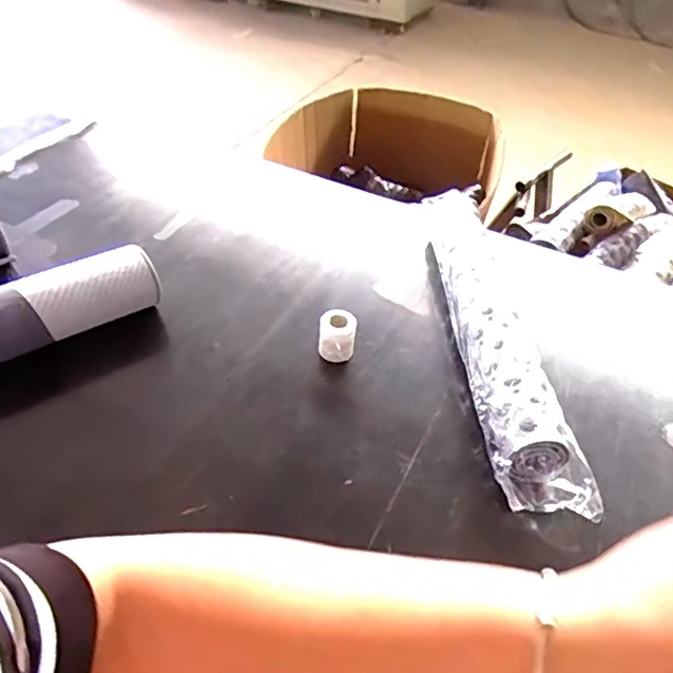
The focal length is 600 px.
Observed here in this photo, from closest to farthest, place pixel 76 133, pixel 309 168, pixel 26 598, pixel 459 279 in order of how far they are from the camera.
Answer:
pixel 26 598 < pixel 459 279 < pixel 76 133 < pixel 309 168

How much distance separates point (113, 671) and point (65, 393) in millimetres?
777

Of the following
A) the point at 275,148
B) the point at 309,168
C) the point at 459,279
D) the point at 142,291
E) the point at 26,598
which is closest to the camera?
the point at 26,598

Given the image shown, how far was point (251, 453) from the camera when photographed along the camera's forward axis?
0.81 m

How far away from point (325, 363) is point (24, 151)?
32.03 inches

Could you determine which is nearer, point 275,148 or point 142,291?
point 142,291

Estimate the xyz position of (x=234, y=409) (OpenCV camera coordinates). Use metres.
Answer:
(-0.146, 0.105, 0.861)

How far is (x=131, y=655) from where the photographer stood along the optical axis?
0.909ft

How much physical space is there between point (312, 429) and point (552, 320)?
47.4 cm

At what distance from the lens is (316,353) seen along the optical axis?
3.129ft

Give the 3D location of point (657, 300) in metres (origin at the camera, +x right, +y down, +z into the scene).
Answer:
(0.674, -0.076, 1.263)

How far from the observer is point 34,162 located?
3.967ft

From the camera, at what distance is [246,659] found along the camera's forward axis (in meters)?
0.27

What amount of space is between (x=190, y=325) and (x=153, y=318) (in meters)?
0.06

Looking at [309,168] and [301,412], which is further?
[309,168]

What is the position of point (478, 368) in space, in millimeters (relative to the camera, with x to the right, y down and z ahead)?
(214, 48, 906)

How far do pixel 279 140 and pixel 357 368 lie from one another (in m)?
1.01

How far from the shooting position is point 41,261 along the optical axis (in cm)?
111.4

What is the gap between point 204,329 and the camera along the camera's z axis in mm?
1006

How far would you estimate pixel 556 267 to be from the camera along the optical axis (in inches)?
45.97

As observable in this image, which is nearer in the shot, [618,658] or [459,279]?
[618,658]

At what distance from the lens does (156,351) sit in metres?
1.01

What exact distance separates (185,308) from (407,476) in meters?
0.46
